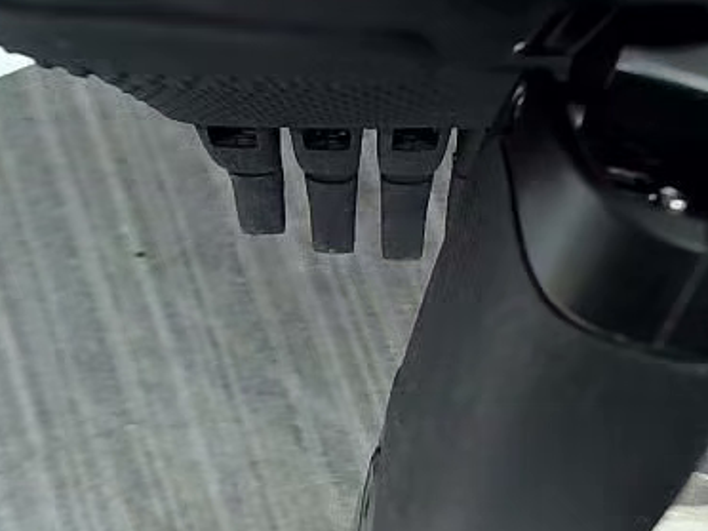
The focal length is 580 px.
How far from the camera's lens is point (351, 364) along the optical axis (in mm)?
544

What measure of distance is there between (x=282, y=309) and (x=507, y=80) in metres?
0.493

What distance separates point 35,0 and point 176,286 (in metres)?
0.519

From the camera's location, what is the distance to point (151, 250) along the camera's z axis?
1.851 ft

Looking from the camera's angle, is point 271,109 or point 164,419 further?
point 164,419

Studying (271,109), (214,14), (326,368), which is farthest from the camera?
(326,368)

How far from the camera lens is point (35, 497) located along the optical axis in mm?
563

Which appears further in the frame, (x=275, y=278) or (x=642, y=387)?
(x=275, y=278)

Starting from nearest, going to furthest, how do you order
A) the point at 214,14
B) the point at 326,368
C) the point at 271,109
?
the point at 214,14 < the point at 271,109 < the point at 326,368

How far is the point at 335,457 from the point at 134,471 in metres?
0.186

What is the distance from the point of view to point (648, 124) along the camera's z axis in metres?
0.058

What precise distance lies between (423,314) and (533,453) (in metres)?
0.024

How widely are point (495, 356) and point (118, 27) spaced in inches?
2.26

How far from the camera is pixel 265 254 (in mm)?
555

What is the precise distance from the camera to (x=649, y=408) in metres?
0.065

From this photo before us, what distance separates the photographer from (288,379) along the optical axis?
0.548 meters

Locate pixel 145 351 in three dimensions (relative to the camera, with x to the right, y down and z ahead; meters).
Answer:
(-0.195, 0.079, 0.560)

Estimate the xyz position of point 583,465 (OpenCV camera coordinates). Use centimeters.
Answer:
(2.8, 2.5, 7.1)

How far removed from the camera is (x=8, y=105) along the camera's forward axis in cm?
58.7

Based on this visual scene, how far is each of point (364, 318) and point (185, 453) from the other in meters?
0.205

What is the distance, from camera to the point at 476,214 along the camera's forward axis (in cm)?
7.0

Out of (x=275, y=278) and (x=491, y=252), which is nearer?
(x=491, y=252)

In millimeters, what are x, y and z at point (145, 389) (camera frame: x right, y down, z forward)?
(-194, 114, 559)
